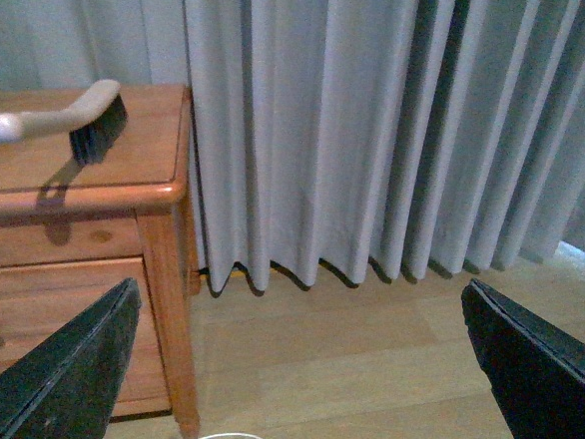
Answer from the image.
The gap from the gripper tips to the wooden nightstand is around 392 mm.
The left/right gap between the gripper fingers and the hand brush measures 203 mm left.
